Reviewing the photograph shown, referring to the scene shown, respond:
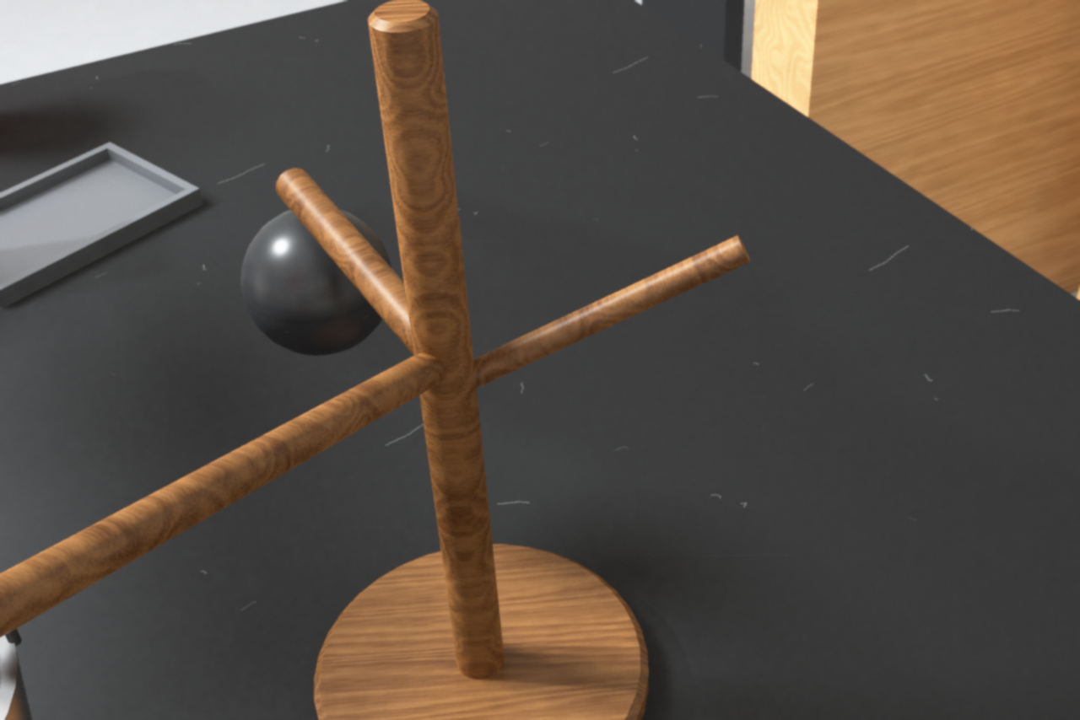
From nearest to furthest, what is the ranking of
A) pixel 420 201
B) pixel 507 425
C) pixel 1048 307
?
pixel 420 201, pixel 507 425, pixel 1048 307

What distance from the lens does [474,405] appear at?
16.97 inches

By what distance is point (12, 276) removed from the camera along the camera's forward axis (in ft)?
2.51

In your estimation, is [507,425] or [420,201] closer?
[420,201]

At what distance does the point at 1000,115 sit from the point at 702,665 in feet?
5.23

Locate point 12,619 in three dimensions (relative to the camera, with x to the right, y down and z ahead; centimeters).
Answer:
(-10.5, 5.2, 26.6)

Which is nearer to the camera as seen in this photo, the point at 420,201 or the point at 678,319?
the point at 420,201

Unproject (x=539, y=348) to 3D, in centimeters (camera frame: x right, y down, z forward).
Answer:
(0.0, -0.4, 41.8)

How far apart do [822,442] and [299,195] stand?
0.922 feet

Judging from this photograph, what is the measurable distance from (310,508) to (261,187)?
0.976 ft

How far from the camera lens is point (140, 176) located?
0.85 m

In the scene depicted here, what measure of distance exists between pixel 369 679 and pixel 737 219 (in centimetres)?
38.2

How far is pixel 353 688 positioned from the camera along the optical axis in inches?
19.99

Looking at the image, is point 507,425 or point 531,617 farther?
point 507,425

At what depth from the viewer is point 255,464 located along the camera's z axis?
334mm

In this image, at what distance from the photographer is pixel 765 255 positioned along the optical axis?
74.8cm

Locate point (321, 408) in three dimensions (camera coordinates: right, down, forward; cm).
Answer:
(-6.0, 1.3, 36.5)

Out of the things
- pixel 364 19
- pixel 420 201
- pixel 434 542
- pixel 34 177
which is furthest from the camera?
pixel 364 19

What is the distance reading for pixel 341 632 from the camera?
0.53 m

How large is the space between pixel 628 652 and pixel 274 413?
9.33 inches

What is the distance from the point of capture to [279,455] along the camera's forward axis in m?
0.34

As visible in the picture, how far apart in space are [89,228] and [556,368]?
0.32 m

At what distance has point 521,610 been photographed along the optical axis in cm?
53.4
